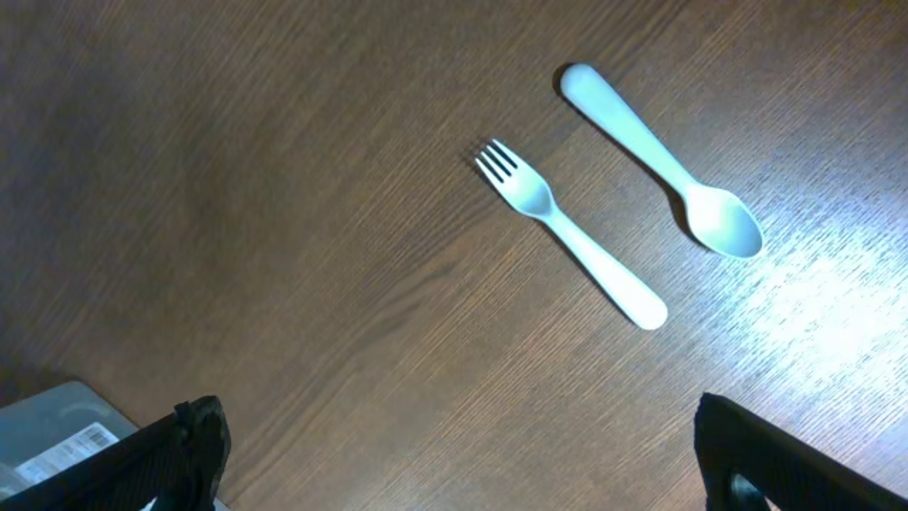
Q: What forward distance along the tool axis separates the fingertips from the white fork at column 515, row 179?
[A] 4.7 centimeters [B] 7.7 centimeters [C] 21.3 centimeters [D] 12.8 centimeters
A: C
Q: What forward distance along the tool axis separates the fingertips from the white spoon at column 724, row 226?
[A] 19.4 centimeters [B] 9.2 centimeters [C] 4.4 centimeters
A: A
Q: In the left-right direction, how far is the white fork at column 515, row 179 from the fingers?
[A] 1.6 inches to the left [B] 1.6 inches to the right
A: B
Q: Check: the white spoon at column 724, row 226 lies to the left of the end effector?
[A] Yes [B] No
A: B
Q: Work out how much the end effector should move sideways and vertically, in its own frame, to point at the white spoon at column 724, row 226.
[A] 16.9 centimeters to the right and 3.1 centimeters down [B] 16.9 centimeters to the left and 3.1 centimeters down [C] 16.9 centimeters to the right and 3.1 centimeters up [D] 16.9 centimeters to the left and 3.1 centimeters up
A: A
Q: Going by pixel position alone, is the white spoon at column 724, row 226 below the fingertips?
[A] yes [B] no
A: B
